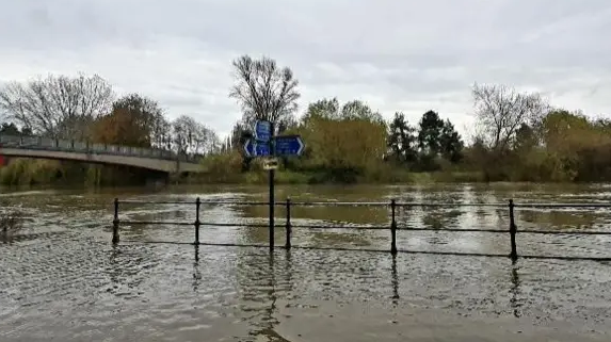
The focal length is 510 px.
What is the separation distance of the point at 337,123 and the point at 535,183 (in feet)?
73.2

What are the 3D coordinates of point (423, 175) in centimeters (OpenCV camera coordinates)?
(1476, 53, 6335)

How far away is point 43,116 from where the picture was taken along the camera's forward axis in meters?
63.5

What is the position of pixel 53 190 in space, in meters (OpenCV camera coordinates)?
(-22.65, 1.72, 46.38)

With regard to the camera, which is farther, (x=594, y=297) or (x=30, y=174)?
(x=30, y=174)

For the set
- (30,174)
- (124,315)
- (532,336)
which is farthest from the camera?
(30,174)

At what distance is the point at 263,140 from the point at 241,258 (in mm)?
2417

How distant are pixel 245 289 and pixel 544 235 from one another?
8892 millimetres

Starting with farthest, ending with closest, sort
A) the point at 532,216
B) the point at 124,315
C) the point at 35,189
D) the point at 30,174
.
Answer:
the point at 30,174 → the point at 35,189 → the point at 532,216 → the point at 124,315

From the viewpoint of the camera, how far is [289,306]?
22.5 feet

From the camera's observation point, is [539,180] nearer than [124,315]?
No

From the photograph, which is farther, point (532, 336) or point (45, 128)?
point (45, 128)

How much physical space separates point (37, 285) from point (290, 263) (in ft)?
13.9

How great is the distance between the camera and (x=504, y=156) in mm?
56654

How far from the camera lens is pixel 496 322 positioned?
19.8ft

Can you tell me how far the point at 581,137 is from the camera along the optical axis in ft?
170

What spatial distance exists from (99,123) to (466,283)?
63.4 metres

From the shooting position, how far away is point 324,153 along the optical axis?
59353 mm

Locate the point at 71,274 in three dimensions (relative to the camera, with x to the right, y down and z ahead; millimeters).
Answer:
(-4106, 1818, 9079)

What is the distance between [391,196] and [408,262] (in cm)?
2293

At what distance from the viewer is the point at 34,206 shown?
2666 cm

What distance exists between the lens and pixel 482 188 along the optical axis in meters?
42.4

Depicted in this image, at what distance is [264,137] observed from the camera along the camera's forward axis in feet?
33.2
